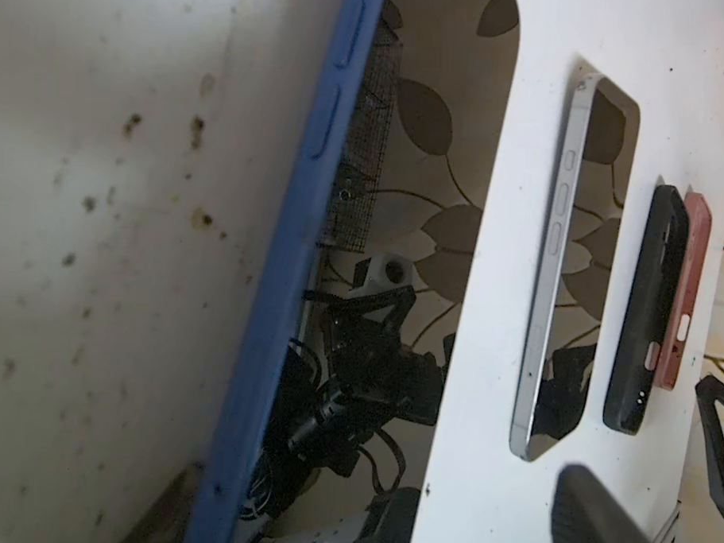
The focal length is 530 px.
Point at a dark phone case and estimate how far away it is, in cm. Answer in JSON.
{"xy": [652, 267], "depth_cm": 33.6}
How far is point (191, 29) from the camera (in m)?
0.084
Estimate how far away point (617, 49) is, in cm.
24.6
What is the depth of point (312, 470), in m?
0.109
